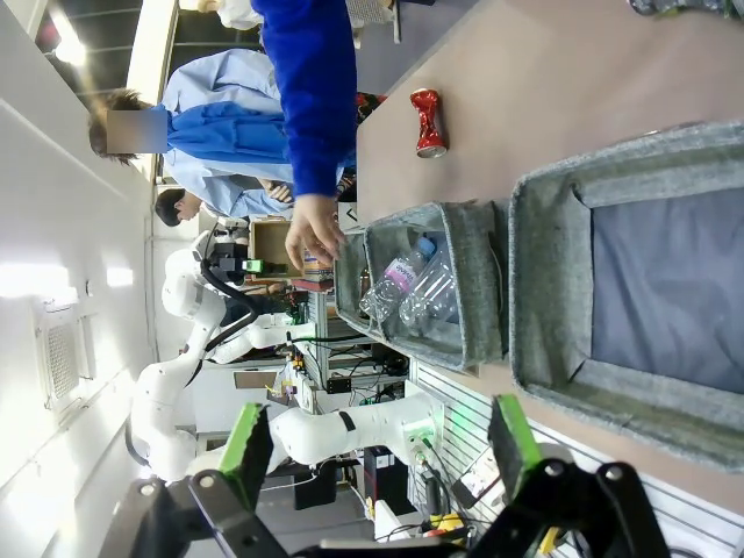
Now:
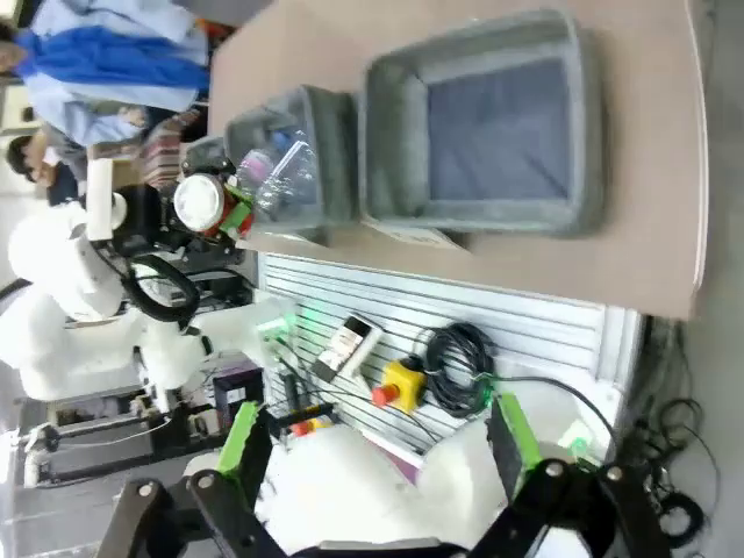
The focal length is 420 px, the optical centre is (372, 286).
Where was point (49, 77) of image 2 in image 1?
[183, 153]
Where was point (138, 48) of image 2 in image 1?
[273, 124]
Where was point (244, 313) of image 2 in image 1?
[391, 410]
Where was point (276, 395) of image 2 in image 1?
[418, 496]
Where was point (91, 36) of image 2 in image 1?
[221, 112]
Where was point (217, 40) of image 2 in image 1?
[363, 113]
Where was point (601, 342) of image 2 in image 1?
out of view
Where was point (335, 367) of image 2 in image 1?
[476, 494]
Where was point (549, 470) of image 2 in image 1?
on the gripper
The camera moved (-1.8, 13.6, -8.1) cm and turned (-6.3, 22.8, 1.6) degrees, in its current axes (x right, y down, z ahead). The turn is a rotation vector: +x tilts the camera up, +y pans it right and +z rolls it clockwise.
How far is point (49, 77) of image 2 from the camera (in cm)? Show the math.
In image 1: (183, 153)
Lens distortion: too large to triangulate
Depth ≈ 90.2 cm
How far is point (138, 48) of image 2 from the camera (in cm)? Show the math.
In image 1: (273, 124)
Lens distortion: too large to triangulate
Depth ≈ 98.4 cm
